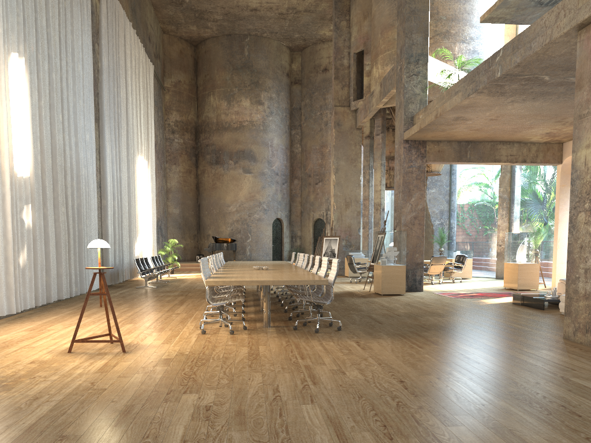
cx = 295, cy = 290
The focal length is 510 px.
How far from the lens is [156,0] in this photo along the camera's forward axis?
21.5 m

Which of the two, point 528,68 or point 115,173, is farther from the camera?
point 115,173

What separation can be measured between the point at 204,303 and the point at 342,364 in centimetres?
596

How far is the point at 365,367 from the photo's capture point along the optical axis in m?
5.08

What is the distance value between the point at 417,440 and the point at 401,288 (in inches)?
364

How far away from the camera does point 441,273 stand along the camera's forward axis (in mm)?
16086

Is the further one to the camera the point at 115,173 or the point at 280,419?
the point at 115,173

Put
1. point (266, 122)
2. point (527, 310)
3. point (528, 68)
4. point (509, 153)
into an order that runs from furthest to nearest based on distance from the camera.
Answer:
point (266, 122) > point (509, 153) > point (527, 310) > point (528, 68)

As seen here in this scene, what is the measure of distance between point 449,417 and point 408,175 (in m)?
10.2

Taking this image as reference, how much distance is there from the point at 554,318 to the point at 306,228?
19.8m

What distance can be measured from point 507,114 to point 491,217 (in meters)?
28.3

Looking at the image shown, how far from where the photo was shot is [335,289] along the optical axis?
13747 millimetres

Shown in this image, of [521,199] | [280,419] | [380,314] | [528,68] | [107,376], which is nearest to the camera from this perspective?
[280,419]

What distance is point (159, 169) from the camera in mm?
23415

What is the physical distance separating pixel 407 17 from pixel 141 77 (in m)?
10.6

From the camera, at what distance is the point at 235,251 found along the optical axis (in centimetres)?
2488

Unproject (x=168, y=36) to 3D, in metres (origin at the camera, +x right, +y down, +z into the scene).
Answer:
(-6.29, -12.55, 25.05)

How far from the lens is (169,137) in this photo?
25.5m

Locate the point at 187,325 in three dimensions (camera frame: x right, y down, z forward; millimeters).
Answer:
(-1642, 534, 7740)

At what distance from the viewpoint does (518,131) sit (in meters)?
11.9

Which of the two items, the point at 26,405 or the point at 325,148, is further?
the point at 325,148

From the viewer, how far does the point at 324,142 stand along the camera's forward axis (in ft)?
86.4

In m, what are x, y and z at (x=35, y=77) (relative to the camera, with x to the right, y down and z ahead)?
(-4.78, -3.91, 9.32)
